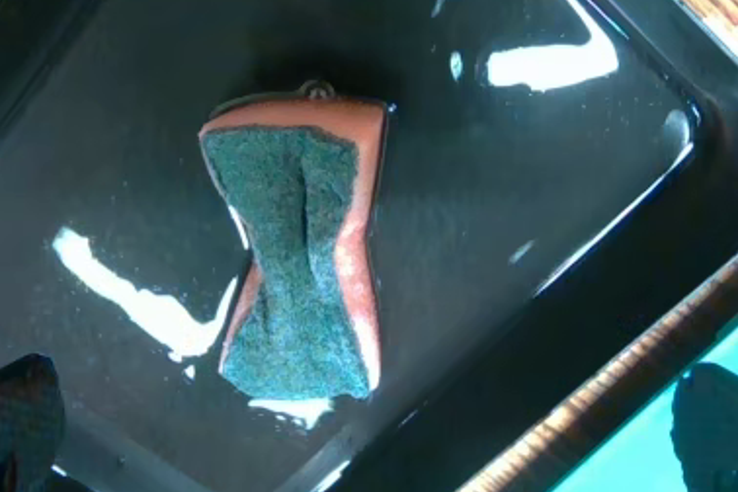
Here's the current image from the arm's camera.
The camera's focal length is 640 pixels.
Q1. Is the sponge located at <295, 254> found on the right side of the jaws from the camera's view?
A. No B. Yes
A1. A

Q2. Find the offset of the black tray located at <36, 108> from the fingertip point, expressed in the gripper frame.
A. 10.4 cm right / 0.2 cm up / 11.5 cm forward B. 10.4 cm left / 0.2 cm up / 11.5 cm forward
A2. B

Q3. Tool tip moves 10 cm along its heading. Still short of the sponge located at <295, 254> afterwards?
A. No B. Yes
A3. A

